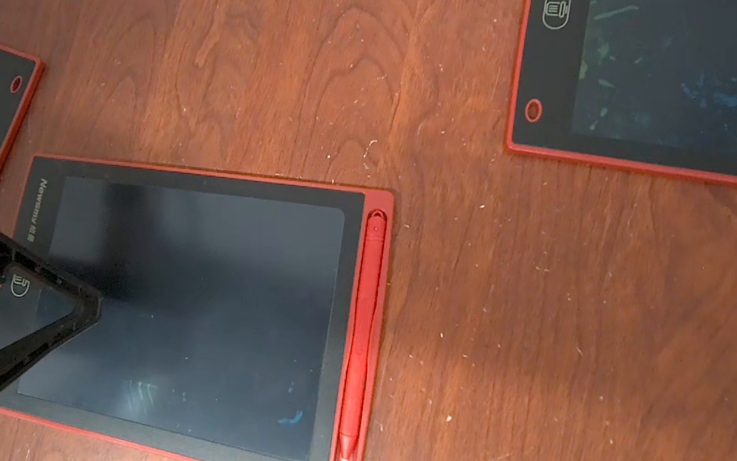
* **true distance the spot at pixel 256,14 to the spot at pixel 107,218:** 13.9 centimeters
* **range to the spot at pixel 256,14:** 26.5 centimeters
* **the spot at pixel 565,443 depth value:** 21.2 centimeters
* **foreground pick, the spot at pixel 446,1 vs the spot at pixel 241,453:** The spot at pixel 241,453
* **the spot at pixel 107,218 distance from lens:** 24.2 centimeters
* **the spot at pixel 412,251 z-depth:** 23.3 centimeters
* **measured depth of the spot at pixel 187,280:** 23.3 centimeters
